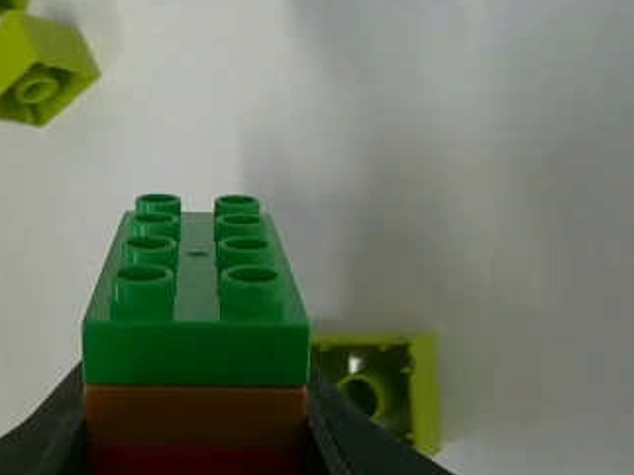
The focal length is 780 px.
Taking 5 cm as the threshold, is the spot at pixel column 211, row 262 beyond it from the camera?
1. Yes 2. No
1.
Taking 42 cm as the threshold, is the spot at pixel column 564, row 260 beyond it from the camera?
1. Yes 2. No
2.
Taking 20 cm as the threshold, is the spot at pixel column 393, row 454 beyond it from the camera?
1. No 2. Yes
1.
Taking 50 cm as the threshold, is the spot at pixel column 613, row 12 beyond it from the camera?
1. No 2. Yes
1.
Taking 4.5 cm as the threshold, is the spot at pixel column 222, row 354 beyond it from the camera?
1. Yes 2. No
1.
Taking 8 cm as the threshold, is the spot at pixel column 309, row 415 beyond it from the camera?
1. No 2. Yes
2.
